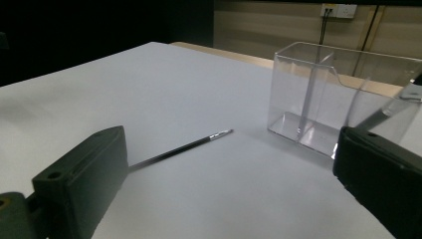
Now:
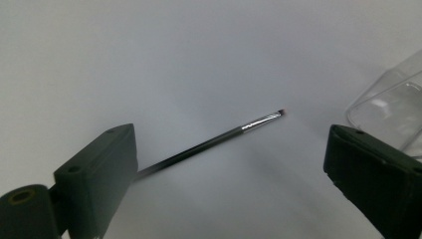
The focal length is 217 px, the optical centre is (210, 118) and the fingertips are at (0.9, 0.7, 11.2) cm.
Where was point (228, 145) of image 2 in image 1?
[201, 148]
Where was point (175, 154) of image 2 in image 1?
[162, 153]
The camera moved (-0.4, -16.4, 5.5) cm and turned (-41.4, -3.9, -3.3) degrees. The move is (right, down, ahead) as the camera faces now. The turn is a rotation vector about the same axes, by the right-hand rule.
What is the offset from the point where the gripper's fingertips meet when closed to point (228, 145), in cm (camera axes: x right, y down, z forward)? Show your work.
Match in image 1: (201, 148)
Lens distortion: small
Without the rotation = (201, 148) rotated by (41.4, 3.9, 3.3) degrees = (219, -26)
Disparity in y = -26 - 145 = -171 px
Pixels from centre = -26 - 118 = -144 px
Depth = (focal length × move down - pixels from centre × move ahead) / disparity = (217 × (-16.4) - (-144) × 5.5) / (-171) = (-3558.8 - (-792)) / (-171) = -2766.8 / (-171) = 16.2 cm
Right of the camera = (x - centre x) × depth / focal length = (228 - 210) × 16.2 / 217 = 1.3 cm
Down from the camera = (y - centre y) × depth / focal length = (145 - 118) × 16.2 / 217 = 2.0 cm
Offset = (right, down, depth) - fingertips = (1.3, 2.0, 16.2) - (0.9, 0.7, 11.2) = (0.4, 1.3, 5.0) cm
Between the fingers? no
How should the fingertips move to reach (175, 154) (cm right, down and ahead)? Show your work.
Match in image 1: (162, 153)
Lens distortion: small
Without the rotation = (162, 153) rotated by (41.4, 3.9, 3.3) degrees = (174, -21)
Disparity in y = -21 - 154 = -175 px
Pixels from centre = -21 - 118 = -139 px
Depth = (focal length × move down - pixels from centre × move ahead) / disparity = (217 × (-16.4) - (-139) × 5.5) / (-175) = (-3558.8 - (-764.5)) / (-175) = -2794.3 / (-175) = 16.0 cm
Right of the camera = (x - centre x) × depth / focal length = (175 - 210) × 16.0 / 217 = -2.6 cm
Down from the camera = (y - centre y) × depth / focal length = (154 - 118) × 16.0 / 217 = 2.7 cm
Offset = (right, down, depth) - fingertips = (-2.6, 2.7, 16.0) - (0.9, 0.7, 11.2) = (-3.5, 2.0, 4.8) cm
Between the fingers? no
